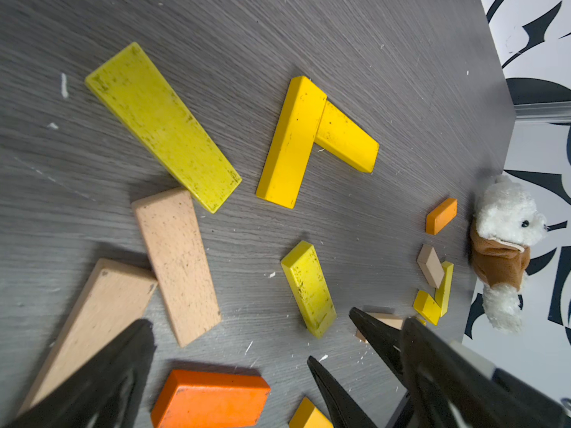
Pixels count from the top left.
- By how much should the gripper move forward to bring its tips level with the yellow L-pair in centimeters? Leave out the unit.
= 11.9
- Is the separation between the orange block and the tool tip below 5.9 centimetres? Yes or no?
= no
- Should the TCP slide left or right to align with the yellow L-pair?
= right
